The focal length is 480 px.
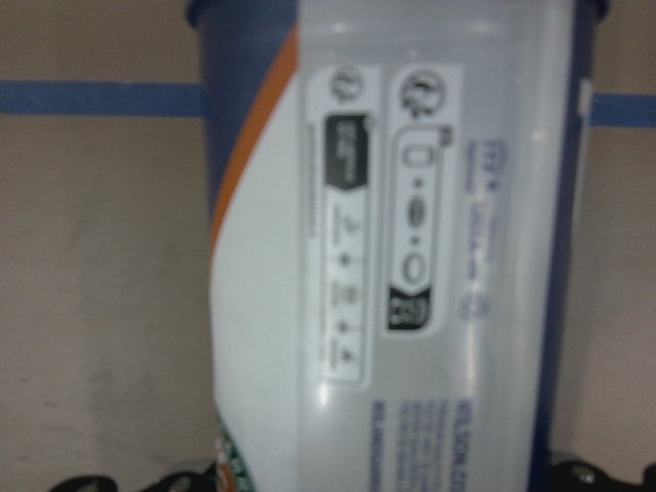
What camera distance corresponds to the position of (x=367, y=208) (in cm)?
7.8

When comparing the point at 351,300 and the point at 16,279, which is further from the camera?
the point at 16,279

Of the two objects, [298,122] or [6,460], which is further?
[6,460]

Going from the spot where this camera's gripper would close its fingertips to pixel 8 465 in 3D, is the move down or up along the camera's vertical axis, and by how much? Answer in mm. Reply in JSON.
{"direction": "down", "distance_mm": 21}

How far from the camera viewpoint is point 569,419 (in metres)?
0.170

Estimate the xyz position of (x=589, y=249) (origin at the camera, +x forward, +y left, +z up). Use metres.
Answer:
(0.156, -0.086, -0.001)

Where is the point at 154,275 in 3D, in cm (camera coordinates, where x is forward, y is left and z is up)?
(15.6, 5.7, -0.9)

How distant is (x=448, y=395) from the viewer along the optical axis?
0.282 ft

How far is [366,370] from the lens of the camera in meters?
0.083

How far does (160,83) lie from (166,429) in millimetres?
117

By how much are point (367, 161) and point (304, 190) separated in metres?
0.012

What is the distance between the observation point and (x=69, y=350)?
6.34 inches

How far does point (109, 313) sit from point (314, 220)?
0.357ft

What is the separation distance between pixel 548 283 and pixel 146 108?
12.2 cm

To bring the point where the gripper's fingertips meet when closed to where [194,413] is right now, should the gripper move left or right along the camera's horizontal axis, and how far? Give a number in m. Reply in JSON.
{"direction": "left", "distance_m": 0.060}

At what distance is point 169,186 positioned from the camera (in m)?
0.150

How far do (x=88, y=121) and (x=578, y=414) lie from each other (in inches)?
7.54

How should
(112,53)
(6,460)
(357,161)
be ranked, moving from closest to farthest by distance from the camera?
(357,161), (112,53), (6,460)

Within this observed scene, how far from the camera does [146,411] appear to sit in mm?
167

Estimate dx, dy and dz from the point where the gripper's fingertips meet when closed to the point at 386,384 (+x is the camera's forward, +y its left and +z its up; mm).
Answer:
(-77, 2, 34)

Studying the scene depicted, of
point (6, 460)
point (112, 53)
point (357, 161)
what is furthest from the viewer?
point (6, 460)

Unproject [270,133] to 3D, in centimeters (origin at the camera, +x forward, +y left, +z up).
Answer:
(8.1, 1.0, 1.9)

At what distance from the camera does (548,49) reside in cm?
8.1

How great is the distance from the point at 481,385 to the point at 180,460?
12.6 centimetres

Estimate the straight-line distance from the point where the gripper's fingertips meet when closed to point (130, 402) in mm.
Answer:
82

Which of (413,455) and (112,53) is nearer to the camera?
(413,455)

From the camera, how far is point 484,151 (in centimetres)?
7.8
